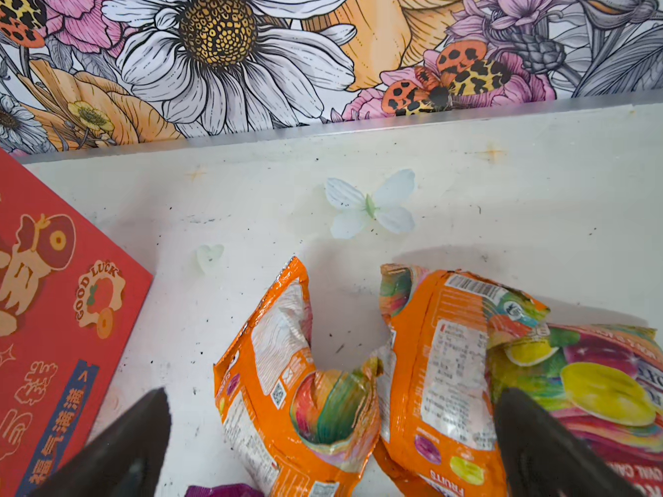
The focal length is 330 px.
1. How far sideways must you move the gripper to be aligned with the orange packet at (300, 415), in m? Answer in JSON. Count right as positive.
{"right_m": -0.017}
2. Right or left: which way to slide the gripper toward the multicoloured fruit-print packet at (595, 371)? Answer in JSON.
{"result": "right"}
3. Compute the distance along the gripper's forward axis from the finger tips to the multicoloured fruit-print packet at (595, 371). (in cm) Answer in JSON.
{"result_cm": 7.8}
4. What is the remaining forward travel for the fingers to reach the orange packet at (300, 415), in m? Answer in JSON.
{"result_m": 0.065}
